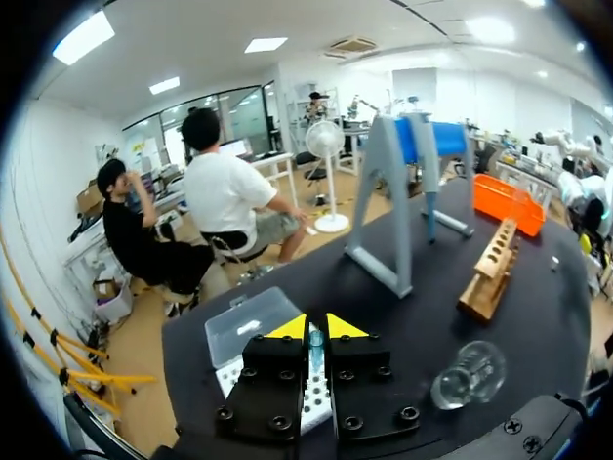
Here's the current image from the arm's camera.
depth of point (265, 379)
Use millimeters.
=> 65 mm
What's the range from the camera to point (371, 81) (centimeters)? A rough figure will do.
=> 468 cm
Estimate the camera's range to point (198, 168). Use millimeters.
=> 882 mm
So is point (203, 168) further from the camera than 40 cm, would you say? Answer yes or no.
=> yes
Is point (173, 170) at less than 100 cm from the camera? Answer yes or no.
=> no
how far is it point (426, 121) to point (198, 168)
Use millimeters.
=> 963 mm
